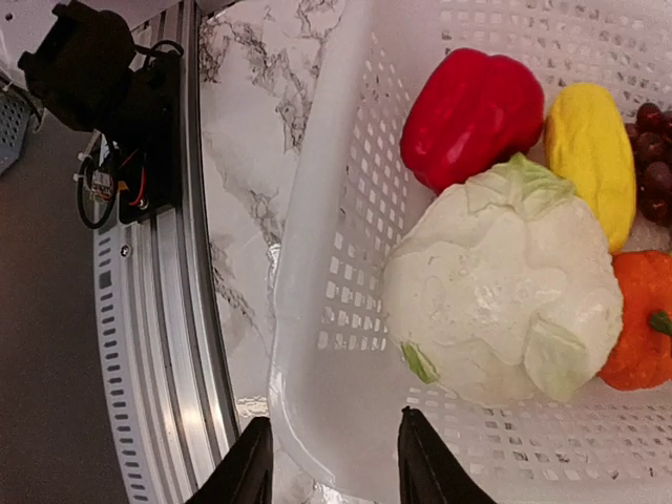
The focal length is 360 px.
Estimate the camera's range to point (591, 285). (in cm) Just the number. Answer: 12.1
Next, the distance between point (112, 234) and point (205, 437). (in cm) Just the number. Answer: 20.4
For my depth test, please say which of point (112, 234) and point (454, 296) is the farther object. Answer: point (112, 234)
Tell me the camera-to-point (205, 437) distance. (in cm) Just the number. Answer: 23.6
